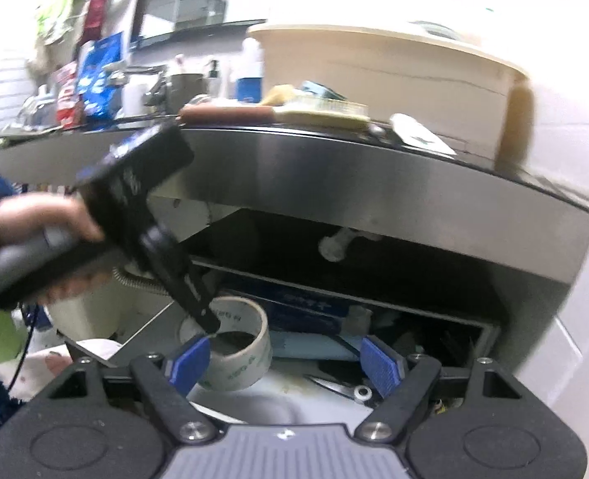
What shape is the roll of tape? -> It is a ring, like a short hollow cylinder.
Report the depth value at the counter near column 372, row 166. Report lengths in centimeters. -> about 24.1 cm
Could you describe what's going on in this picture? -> A gripper with dark arms and blue pads faces an open drawer beneath a cluttered counter, with a roll of tape and assorted items in view. On the left, a person's hand is holding a black device. Bottles, a faucet and a large pale tub sit on top of the counter.
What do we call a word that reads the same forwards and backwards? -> It is called a palindrome.
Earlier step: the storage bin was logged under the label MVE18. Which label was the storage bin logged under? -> MVE18.
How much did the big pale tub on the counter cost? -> The photo can't tell me that.
